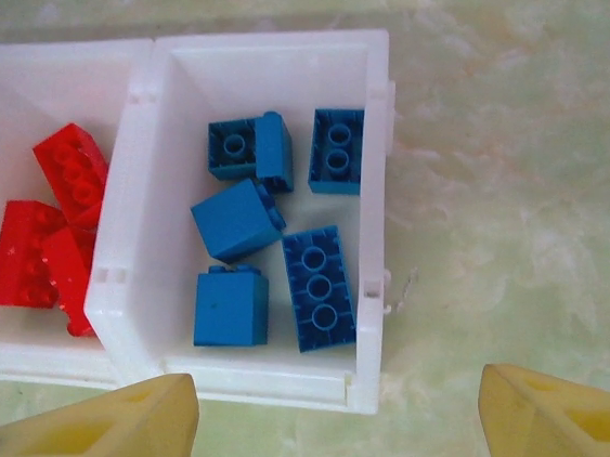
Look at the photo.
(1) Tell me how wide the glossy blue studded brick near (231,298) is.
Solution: 3.8 cm.
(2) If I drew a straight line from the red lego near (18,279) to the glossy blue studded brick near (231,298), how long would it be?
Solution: 13.2 cm.
